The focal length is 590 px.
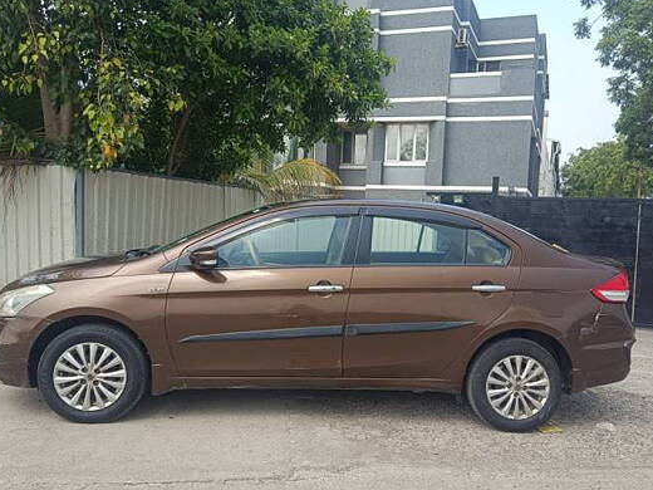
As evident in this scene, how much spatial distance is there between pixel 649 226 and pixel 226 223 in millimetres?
6629

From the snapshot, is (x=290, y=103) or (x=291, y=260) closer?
(x=291, y=260)

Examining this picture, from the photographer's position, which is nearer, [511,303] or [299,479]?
[299,479]

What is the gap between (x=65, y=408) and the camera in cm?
431

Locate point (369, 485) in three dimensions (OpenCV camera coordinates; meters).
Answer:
(0.26, 1.43, 3.46)

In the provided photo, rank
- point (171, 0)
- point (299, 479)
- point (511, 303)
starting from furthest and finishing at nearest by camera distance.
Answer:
point (171, 0) → point (511, 303) → point (299, 479)

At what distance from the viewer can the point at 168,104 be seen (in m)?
8.82

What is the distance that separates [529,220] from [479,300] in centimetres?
541

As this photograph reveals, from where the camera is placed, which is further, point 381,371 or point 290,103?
point 290,103

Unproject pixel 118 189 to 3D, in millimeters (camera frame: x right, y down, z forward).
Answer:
(-3244, -870, 9375)

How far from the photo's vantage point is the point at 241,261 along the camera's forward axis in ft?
14.5

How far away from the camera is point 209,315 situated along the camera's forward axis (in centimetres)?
427

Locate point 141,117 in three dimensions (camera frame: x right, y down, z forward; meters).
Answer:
(-2.47, -1.70, 8.02)

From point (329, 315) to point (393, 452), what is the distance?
104cm

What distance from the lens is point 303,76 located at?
9464 mm

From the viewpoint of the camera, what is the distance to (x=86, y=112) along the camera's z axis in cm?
757

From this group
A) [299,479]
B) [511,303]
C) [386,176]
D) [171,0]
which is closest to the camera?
[299,479]

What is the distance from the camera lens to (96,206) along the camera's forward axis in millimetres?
8977

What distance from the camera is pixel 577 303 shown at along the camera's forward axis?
424 cm

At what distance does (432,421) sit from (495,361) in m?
0.71

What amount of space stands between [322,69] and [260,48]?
1.07 meters

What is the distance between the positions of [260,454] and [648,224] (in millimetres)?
6968

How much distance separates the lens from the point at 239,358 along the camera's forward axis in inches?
170
